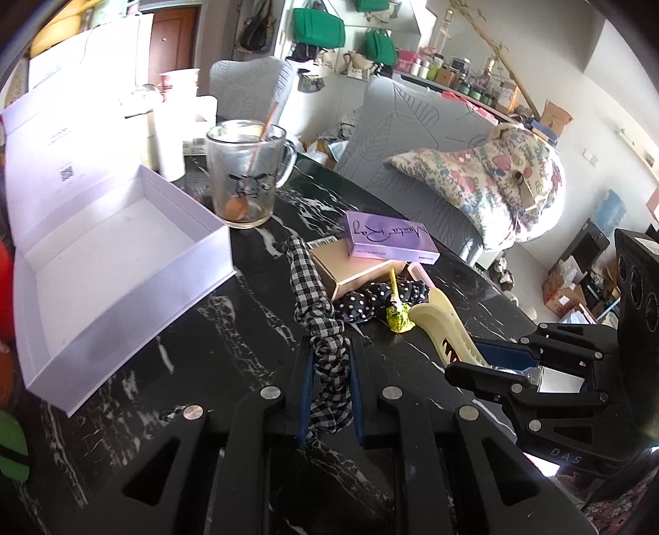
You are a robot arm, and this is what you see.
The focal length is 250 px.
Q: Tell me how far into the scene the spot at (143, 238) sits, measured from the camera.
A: around 23.5 cm
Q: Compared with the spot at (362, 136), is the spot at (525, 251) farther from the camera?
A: yes
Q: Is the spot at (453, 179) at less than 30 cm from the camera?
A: no
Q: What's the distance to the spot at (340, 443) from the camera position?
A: around 15.2 cm
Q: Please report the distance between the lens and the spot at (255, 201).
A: around 25.3 cm
